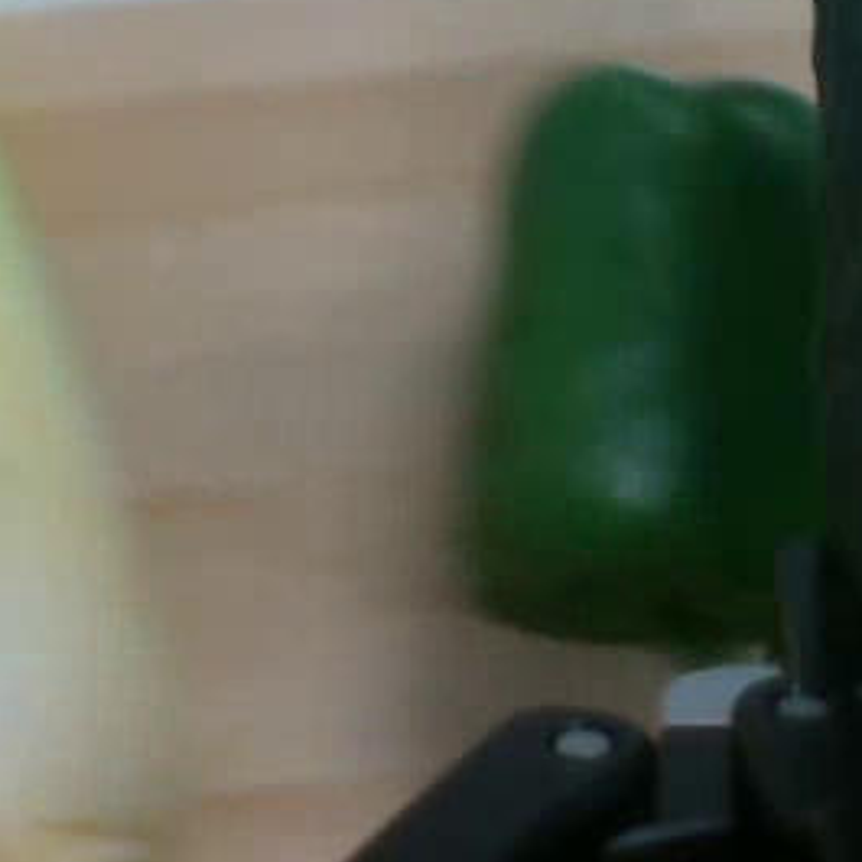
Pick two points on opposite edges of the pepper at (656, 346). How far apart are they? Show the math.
Actual span ≈ 7.9 cm
Opposite edges: (627, 645), (683, 79)
Span in the image = √((683 - 627)² + (645 - 79)²) = 569 px
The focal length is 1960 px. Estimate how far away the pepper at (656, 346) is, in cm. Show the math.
Distance from the camera = focal length × actual span / span in the image = 1960 × 7.9 / 569 = 27.2 cm
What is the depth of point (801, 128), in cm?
26.4
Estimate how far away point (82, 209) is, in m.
0.332
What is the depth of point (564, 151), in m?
0.266
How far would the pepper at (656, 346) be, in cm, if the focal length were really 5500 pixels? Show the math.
Distance from the camera = focal length × actual span / span in the image = 5500 × 7.9 / 569 = 76.4 cm
